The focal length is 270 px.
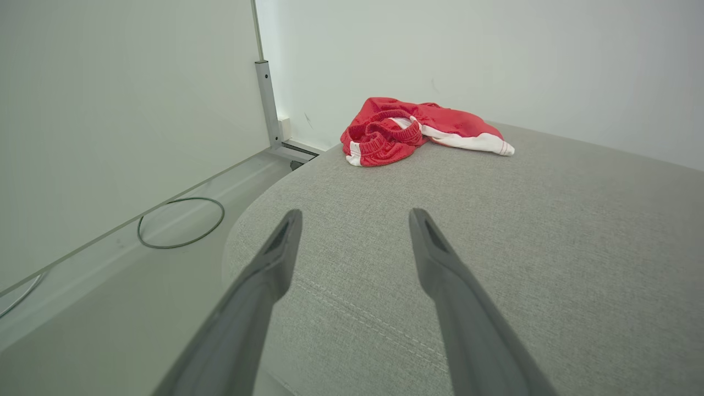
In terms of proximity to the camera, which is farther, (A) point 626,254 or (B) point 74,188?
(B) point 74,188

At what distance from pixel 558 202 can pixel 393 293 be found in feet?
0.70

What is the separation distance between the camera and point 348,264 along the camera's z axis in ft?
0.82

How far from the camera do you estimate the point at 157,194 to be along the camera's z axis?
709 millimetres

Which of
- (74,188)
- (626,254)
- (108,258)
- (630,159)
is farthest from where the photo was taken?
(108,258)

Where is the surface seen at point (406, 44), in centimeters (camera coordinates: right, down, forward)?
(14.4, -43.2, 68.2)

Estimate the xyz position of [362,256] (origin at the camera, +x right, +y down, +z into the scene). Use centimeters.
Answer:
(1.0, 4.5, 25.3)

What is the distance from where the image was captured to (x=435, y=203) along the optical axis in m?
0.29

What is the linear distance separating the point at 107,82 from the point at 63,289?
1.596 feet

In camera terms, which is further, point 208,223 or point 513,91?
point 208,223

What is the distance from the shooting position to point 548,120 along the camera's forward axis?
596 millimetres

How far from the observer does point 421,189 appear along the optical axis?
0.31m

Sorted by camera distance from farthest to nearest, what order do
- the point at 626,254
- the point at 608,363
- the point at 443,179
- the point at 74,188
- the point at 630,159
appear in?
the point at 74,188 → the point at 630,159 → the point at 443,179 → the point at 626,254 → the point at 608,363

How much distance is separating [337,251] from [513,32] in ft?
2.09

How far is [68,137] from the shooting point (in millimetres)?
514

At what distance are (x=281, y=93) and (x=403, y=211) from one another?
2.876ft

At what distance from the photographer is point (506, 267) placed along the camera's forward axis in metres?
0.23

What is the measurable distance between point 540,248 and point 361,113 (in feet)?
1.07

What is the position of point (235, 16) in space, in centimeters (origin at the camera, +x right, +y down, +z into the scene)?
(-33.0, -55.1, 73.6)

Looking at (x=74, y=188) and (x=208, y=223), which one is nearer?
(x=74, y=188)

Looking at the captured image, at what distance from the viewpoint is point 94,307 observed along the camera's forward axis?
0.56 meters

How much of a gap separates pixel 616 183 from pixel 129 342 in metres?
0.84

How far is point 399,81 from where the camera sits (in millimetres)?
736
